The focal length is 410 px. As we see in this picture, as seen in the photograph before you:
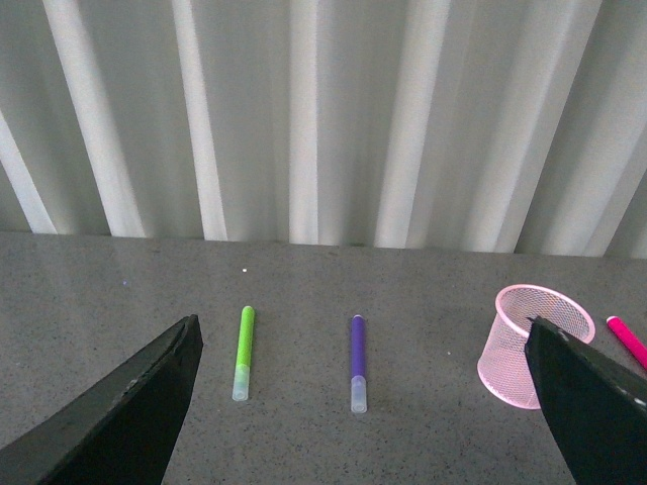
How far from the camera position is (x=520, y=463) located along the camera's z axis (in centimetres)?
36.1

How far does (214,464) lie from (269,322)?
186mm

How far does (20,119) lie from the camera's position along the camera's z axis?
55.7 cm

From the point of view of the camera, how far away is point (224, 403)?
0.404 meters

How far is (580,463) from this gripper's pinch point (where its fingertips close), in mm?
53

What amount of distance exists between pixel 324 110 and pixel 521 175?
31.3 cm

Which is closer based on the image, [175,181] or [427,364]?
[427,364]

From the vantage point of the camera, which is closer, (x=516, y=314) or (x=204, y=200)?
(x=516, y=314)

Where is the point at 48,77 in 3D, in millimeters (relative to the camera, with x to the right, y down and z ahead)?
(-387, -241, 562)

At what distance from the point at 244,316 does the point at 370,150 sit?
317mm

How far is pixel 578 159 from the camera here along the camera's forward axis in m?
0.614

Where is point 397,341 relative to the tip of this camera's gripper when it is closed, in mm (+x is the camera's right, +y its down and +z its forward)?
(81, 91, 387)

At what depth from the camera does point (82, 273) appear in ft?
1.914

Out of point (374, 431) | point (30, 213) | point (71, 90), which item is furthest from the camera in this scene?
point (30, 213)

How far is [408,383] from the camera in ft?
1.428

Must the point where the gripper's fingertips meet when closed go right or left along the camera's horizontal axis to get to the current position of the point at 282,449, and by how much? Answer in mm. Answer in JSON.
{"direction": "left", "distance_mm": 46}

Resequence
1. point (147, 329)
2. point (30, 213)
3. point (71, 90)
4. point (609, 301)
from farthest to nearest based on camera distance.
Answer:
point (30, 213) → point (609, 301) → point (71, 90) → point (147, 329)

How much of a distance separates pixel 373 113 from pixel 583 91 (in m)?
0.300

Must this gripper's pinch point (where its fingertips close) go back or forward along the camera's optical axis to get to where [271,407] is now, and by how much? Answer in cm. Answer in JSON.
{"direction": "forward", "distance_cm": 30.0}

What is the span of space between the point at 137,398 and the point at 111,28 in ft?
1.934

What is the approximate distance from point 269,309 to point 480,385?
0.879 feet

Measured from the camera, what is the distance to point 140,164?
61.5 centimetres

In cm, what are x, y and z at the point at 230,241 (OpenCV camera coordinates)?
(-15.5, -1.1, 67.6)

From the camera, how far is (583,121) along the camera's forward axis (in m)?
0.589

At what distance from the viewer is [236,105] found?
0.566 metres

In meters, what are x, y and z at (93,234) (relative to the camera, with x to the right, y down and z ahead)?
(-0.401, -0.024, 0.699)
